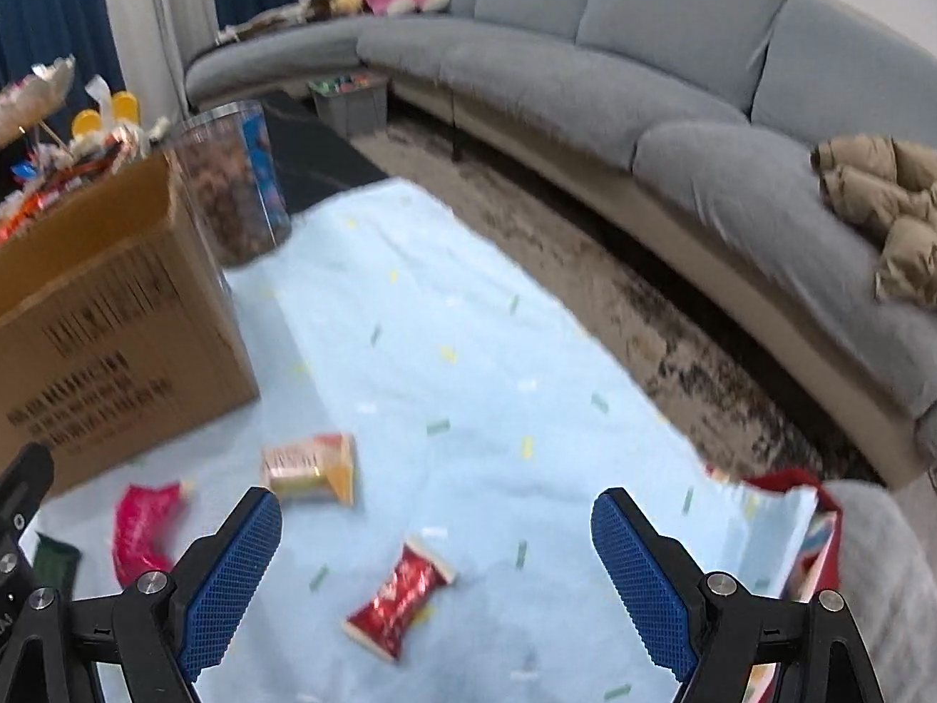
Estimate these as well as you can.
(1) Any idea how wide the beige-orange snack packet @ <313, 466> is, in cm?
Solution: 3.4 cm
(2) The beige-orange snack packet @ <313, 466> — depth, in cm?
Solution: 22.9 cm
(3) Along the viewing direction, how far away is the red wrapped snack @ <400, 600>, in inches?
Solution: 7.6 in
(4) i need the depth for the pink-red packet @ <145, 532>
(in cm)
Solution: 20.3 cm
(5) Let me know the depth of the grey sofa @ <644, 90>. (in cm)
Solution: 74.9 cm
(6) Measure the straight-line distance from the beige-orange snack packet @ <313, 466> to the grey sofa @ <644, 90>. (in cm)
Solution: 99.2 cm
